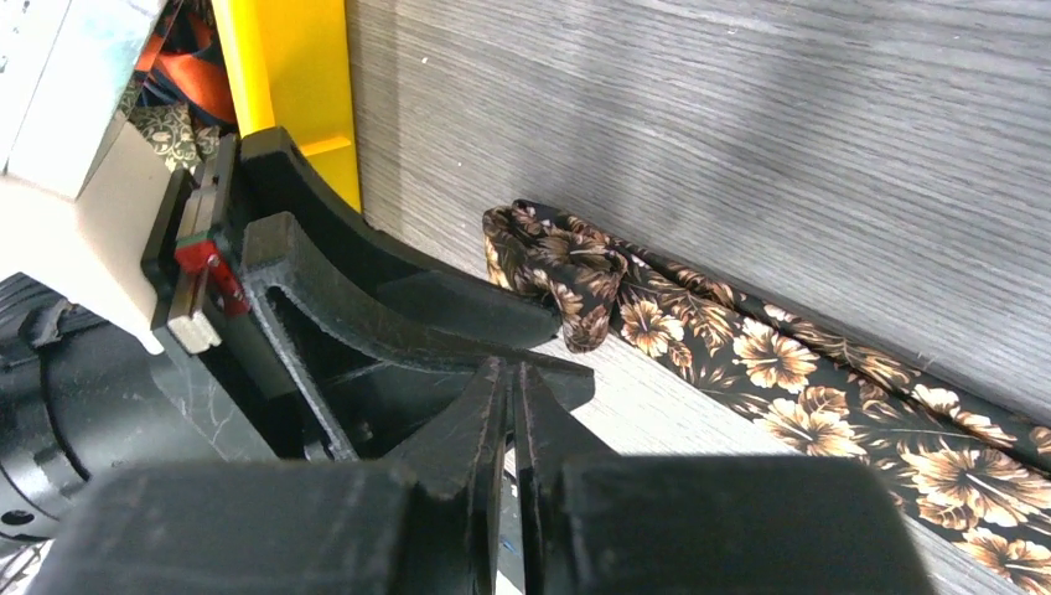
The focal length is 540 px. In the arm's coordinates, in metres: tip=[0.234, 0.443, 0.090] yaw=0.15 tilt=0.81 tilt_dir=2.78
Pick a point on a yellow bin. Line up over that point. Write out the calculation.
Yellow bin: pixel (283, 37)
Where the gripper would land: (638, 285)
Offset right in the picture ≈ -0.157 m
Offset up in the picture ≈ 0.077 m
Picture right, in the arm's axes = (cos(yaw), sin(yaw)) = (cos(0.15), sin(0.15)) = (0.989, 0.149)
Picture up, in the arm's axes = (-sin(yaw), cos(yaw)) = (-0.149, 0.989)
Move = offset right * picture right + offset up * picture up = -0.157 * (0.989, 0.149) + 0.077 * (-0.149, 0.989) = (-0.167, 0.053) m
New position = tip + move = (0.234, 0.443) + (-0.167, 0.053) = (0.067, 0.496) m
Length of the move = sqrt((-0.167)^2 + 0.053^2) = 0.175 m
Lined up already (within 0.02 m)? 0.175 >= 0.02, so no
